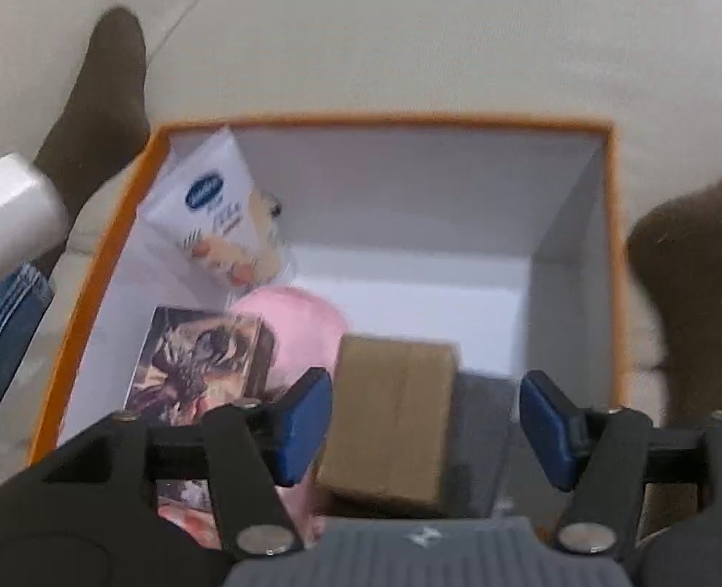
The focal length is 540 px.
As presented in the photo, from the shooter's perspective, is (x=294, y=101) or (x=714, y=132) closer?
(x=714, y=132)

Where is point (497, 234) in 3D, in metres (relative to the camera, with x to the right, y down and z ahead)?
(0.071, -0.031, 0.279)

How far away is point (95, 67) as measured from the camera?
18.31 inches

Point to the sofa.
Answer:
(437,16)

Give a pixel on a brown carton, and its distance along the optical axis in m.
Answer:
(393, 417), 0.172 m

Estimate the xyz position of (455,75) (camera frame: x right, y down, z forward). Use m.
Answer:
(0.067, -0.160, 0.376)

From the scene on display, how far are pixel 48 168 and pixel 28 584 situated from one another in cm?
46.3

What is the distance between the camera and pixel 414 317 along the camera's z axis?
300 millimetres

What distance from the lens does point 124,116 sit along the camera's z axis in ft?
1.423

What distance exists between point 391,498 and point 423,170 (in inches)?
5.72

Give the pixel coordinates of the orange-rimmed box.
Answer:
(612, 264)

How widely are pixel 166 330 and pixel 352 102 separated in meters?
0.239

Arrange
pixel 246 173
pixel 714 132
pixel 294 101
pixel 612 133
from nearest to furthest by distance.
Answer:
1. pixel 612 133
2. pixel 246 173
3. pixel 714 132
4. pixel 294 101

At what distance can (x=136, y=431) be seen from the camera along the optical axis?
8.8 centimetres

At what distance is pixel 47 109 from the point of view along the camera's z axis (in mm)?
456

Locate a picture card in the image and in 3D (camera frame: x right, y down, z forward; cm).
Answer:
(196,358), at (-6.9, 2.7, 22.0)

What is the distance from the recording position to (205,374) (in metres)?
0.216

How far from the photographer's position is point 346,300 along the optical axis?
316mm

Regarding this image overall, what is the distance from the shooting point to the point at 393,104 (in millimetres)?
377

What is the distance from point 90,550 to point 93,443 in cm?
3.3

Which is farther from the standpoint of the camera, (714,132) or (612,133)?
(714,132)

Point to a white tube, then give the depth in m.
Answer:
(211, 213), 0.239 m
